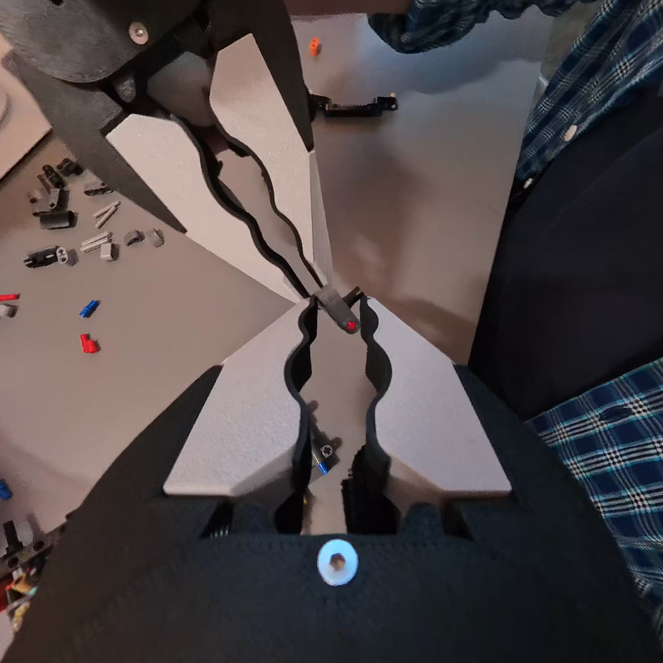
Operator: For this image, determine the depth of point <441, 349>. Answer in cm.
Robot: Maybe 25.9 cm.
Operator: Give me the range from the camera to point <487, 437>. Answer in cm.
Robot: That's 7.2 cm.
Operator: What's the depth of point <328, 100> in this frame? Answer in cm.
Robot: The camera is 32.0 cm from point <328, 100>.
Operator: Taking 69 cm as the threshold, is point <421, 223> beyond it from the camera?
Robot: nope
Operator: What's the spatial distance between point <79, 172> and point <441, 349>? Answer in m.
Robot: Just about 0.361 m.
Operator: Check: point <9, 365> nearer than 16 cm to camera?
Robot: nope
